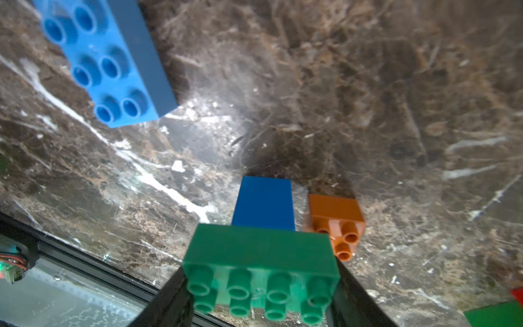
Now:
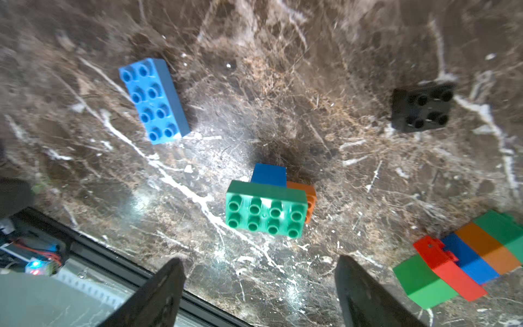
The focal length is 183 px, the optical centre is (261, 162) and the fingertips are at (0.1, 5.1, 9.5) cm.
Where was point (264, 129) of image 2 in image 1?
[311, 107]
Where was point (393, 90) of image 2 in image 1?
out of view
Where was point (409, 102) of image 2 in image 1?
out of view
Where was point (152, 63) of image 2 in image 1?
out of view
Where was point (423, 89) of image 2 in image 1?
out of view
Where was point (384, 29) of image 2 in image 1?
out of view
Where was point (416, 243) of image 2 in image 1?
[516, 290]
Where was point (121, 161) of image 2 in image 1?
[75, 148]
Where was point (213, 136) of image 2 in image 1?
[218, 116]
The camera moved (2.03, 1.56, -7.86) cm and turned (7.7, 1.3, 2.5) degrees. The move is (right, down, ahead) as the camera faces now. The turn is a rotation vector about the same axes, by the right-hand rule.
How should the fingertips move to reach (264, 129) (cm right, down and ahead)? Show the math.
Same point in image 1: (311, 107)
Lens distortion: small
With the camera's turn undone = (311, 107) rotated by (-7.7, -1.3, -2.5) degrees = (303, 131)
Shift in x = 303 - 264 = 39 px
Pixels from centre = 303 - 261 = 42 px
Depth = (focal length · move right - pixels from centre · move ahead) / shift = (183 · 2.03 - 42 · (-7.86)) / 39 = (371.49 - (-330.12)) / 39 = 701.61 / 39 = 18.0 cm
Right of the camera = (x - centre x) · depth / focal length = (264 - 261) · 18.0 / 183 = 0.3 cm
Down from the camera = (y - centre y) · depth / focal length = (129 - 162) · 18.0 / 183 = -3.2 cm
From the fingertips = (right, down, depth) - fingertips = (0.3, -3.2, 18.0) - (0.1, 5.1, 9.5) = (0.2, -8.3, 8.5) cm
Would closing now pinch that exact spot? no
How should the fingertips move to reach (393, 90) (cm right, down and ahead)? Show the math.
Same point in image 1: out of view, so can't triangulate
Depth by eye ≈ 15.5 cm
Right of the camera ≈ 11.2 cm
Down from the camera ≈ -5.7 cm
From the fingertips = (right, down, depth) - fingertips = (11.2, -5.7, 15.5) - (0.1, 5.1, 9.5) = (11.1, -10.8, 6.0) cm
Would closing now pinch that exact spot? no
